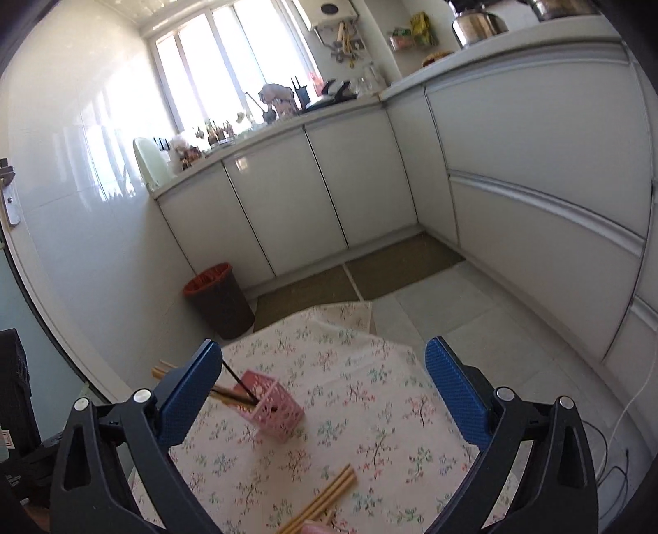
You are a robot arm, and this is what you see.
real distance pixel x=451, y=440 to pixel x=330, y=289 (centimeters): 97.1
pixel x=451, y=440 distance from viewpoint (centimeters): 25.1
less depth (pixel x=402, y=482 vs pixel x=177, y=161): pixel x=402, y=482
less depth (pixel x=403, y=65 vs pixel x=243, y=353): pixel x=243, y=353
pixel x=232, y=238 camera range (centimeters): 119.5
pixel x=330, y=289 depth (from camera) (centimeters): 120.1
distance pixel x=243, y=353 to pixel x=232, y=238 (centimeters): 77.5
